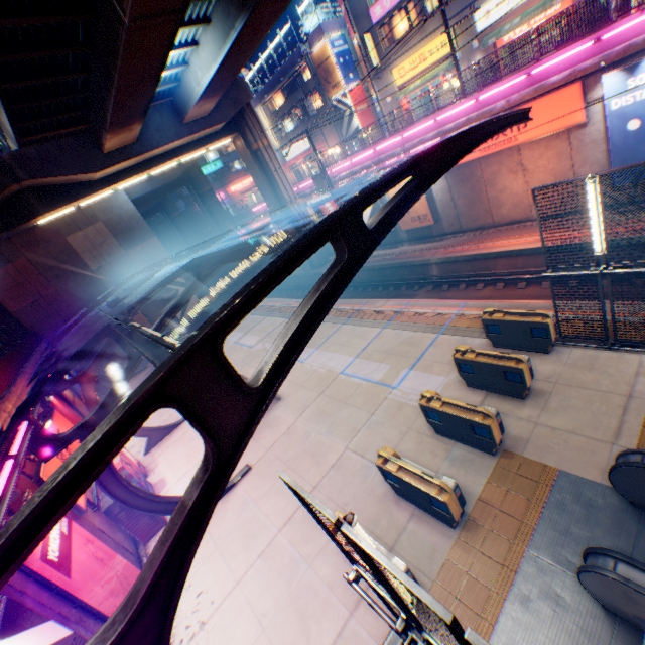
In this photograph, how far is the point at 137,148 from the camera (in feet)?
65.2

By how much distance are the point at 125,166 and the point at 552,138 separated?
23.6m

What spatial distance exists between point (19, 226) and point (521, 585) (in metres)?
25.9

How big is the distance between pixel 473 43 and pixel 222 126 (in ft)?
61.9

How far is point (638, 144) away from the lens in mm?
12562

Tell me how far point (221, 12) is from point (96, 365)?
16528mm

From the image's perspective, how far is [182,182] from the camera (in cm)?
3575

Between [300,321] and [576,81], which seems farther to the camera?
[576,81]

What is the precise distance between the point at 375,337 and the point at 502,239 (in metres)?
9.26

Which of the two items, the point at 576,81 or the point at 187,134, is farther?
the point at 187,134

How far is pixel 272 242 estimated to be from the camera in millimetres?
6297

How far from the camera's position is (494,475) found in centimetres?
768

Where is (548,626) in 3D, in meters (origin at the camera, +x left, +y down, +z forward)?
(-3.74, 5.02, 5.32)

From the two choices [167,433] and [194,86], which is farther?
[194,86]

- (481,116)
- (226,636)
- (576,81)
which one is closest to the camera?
(226,636)

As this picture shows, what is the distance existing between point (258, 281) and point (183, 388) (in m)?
1.42

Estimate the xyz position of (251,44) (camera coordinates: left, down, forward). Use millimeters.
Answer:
(3463, -13533, 15719)

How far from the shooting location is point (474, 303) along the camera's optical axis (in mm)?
13891

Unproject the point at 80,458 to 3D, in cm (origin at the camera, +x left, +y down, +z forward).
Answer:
(214, 119, 284)

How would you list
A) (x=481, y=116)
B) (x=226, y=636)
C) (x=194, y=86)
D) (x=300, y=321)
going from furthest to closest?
1. (x=194, y=86)
2. (x=481, y=116)
3. (x=226, y=636)
4. (x=300, y=321)

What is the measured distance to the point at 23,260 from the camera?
24594 mm

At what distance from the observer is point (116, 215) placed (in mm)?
27984

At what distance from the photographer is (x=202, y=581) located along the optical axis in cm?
893
